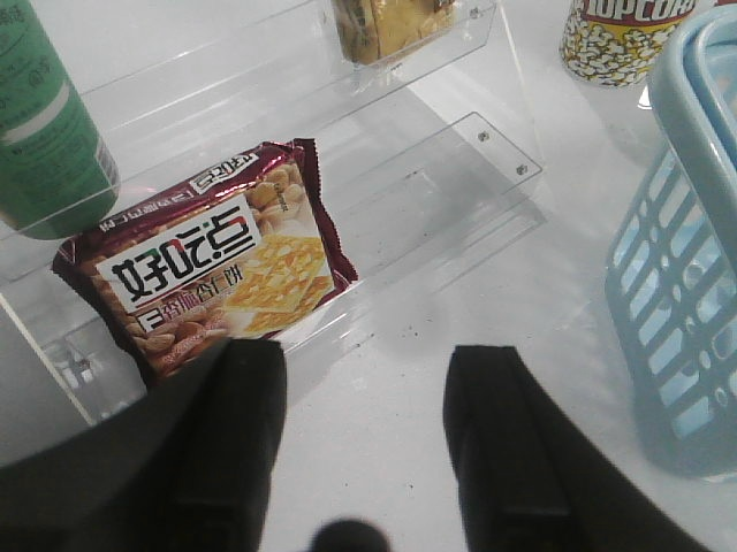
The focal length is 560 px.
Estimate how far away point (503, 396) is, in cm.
9.7
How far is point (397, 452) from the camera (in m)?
0.348
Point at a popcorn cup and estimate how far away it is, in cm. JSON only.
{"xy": [613, 40], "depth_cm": 48.6}
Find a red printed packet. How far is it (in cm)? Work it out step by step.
Position in the image: (232, 253)
Endpoints: (103, 319), (324, 210)
Size in pixels = √((324 − 103)² + (319 − 210)²) = 246 px
True size ≈ 13.4 cm
Distance = focal length × true size ÷ size in pixels = 560 × 13.4 ÷ 246 = 30.5 cm
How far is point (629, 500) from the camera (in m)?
0.073
